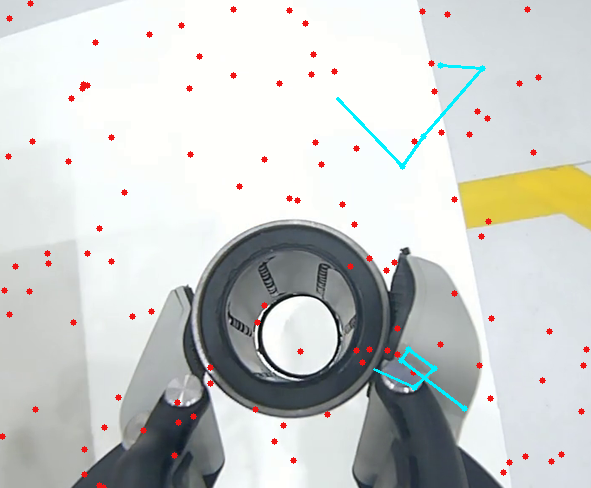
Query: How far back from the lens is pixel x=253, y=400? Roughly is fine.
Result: 10 cm
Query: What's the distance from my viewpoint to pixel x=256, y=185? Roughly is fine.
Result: 25 cm
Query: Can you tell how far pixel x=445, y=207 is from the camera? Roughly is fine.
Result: 23 cm
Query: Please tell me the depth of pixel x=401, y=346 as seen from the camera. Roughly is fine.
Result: 9 cm
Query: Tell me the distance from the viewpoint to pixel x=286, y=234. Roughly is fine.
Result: 11 cm
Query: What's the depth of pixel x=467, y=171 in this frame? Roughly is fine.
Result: 87 cm
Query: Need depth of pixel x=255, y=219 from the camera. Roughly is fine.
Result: 25 cm
